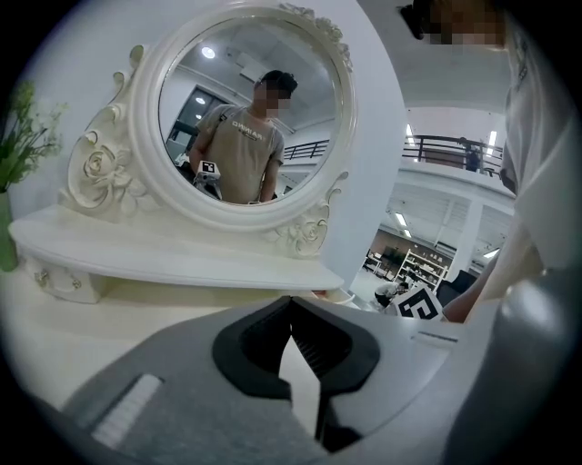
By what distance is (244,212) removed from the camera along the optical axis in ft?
0.92

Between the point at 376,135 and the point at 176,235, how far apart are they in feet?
2.60

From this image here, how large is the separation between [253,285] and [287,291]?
0.14 metres

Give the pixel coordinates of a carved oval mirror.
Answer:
(255,119)

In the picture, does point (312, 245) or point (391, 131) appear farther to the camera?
point (391, 131)

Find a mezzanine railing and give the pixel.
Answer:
(445,146)

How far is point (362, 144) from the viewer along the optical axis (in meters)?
0.44

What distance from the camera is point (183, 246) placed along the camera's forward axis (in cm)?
22.4

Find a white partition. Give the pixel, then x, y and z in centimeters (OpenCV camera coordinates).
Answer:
(373, 136), at (35.3, -40.1, 46.6)

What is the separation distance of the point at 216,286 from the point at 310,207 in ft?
0.99

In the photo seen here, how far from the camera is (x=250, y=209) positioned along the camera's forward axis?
29.0 centimetres

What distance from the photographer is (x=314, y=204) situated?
1.274ft

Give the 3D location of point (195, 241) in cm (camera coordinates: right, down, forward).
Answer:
(-19.6, 2.3, 25.1)

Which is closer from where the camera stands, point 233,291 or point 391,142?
point 233,291

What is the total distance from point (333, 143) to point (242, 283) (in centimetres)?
45.8

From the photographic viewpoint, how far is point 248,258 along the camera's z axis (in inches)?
12.04

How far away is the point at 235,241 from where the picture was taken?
30.4cm

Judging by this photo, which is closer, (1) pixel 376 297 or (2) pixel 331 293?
(2) pixel 331 293

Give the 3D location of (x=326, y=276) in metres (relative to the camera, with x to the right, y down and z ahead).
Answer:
(0.104, 0.137, 0.385)

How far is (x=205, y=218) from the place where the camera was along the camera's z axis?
238 mm
